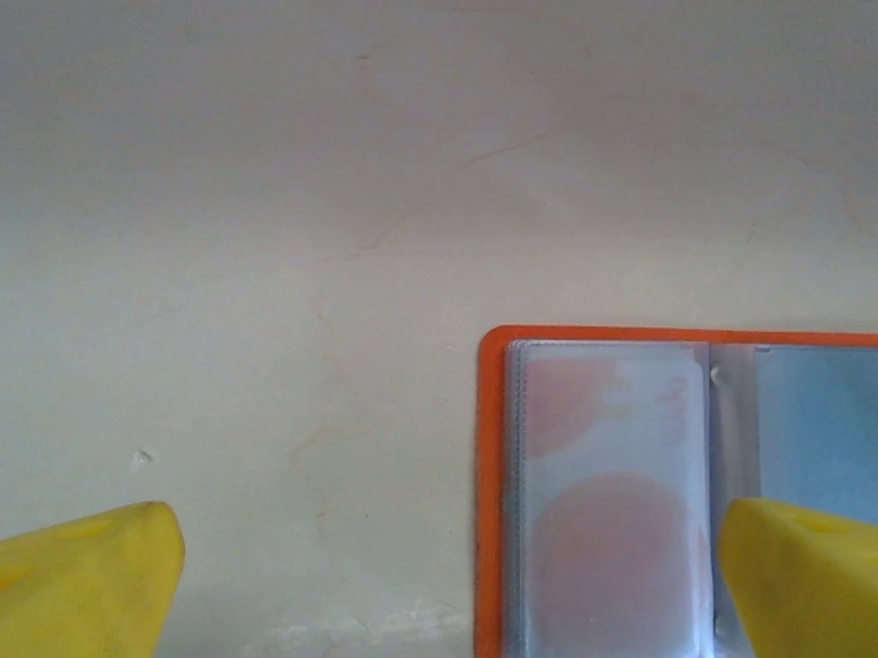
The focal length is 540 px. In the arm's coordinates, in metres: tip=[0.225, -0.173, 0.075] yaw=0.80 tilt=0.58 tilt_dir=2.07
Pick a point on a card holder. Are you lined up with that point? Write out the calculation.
Card holder: at (616, 480)
Where the gripper would land: (408, 472)
Offset right in the image ≈ 0.063 m
Offset up in the image ≈ -0.004 m
Image right, in the arm's axes = (cos(yaw), sin(yaw)) = (cos(0.80), sin(0.80)) = (0.697, 0.717)
Image up, in the arm's axes = (-sin(yaw), cos(yaw)) = (-0.717, 0.697)
Move = offset right * image right + offset up * image up = 0.063 * (0.697, 0.717) + (-0.004) * (-0.717, 0.697) = (0.047, 0.042) m
New position = tip + move = (0.225, -0.173) + (0.047, 0.042) = (0.272, -0.131) m
Distance to move = sqrt(0.047^2 + 0.042^2) = 0.063 m
Lined up (within 0.02 m)? 0.063 >= 0.02, so no
